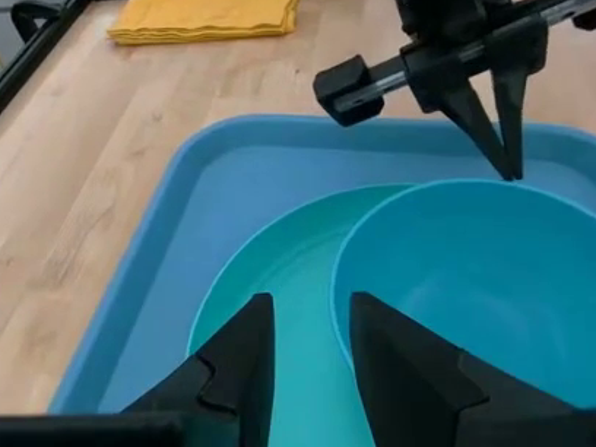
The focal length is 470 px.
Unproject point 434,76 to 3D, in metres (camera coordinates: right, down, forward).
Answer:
(0.077, -0.083, 0.275)

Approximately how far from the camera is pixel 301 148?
42.0cm

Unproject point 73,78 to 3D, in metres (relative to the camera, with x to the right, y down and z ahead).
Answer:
(-0.268, -0.173, 0.543)

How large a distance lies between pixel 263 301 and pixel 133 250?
262 millimetres

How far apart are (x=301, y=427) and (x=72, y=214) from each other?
27.0 cm

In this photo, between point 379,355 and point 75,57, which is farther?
point 75,57

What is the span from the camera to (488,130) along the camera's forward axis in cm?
27.1

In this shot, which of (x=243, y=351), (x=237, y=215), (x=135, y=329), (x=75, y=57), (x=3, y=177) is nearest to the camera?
(x=243, y=351)

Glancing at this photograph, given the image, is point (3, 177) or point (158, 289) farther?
point (3, 177)

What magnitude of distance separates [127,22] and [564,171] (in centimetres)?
51.4

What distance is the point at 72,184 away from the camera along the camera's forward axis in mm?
426

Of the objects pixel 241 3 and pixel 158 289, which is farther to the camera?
pixel 241 3

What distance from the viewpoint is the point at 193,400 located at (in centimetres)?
6.0

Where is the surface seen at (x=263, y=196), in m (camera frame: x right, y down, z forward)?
(-0.029, -0.022, 0.390)

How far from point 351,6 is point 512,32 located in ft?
1.16

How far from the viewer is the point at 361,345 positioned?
9.5 cm

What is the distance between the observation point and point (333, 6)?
1.890 ft

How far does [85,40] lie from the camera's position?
1.959 feet

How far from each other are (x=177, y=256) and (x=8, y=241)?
160mm

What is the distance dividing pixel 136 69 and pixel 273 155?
239mm

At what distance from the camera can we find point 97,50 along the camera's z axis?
0.58 m

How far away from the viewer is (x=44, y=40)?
588mm

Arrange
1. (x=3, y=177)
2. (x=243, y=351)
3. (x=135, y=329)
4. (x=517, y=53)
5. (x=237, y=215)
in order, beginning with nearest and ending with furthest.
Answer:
(x=243, y=351)
(x=517, y=53)
(x=135, y=329)
(x=237, y=215)
(x=3, y=177)
